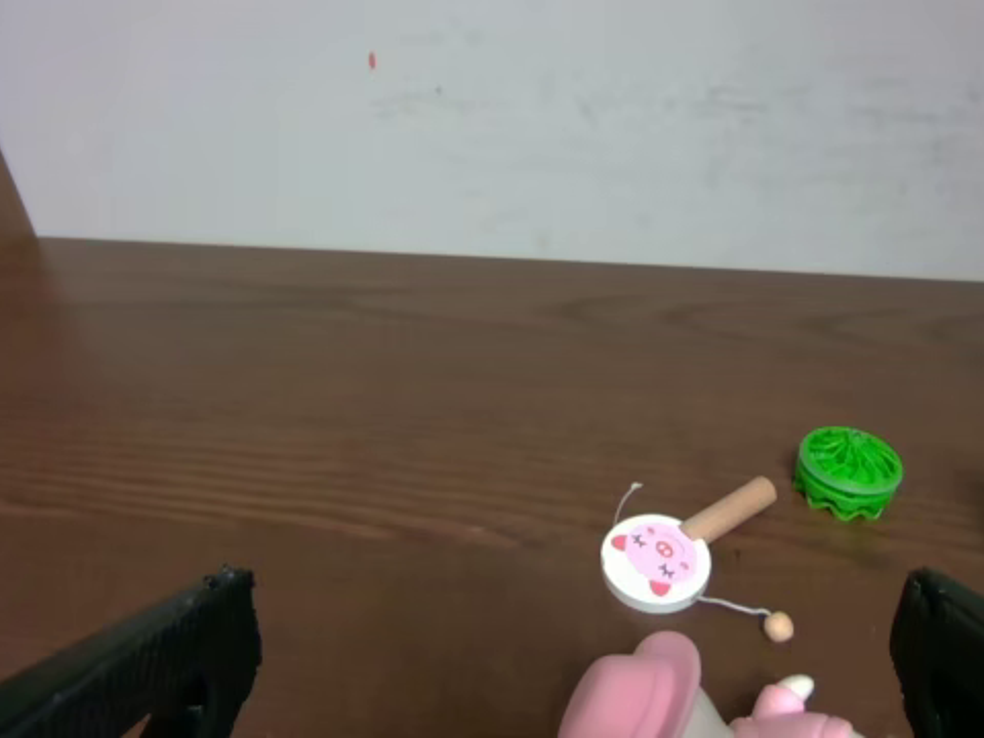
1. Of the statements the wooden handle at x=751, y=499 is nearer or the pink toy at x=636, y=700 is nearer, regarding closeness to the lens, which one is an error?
the wooden handle is nearer
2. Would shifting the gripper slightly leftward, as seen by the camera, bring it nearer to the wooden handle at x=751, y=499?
no
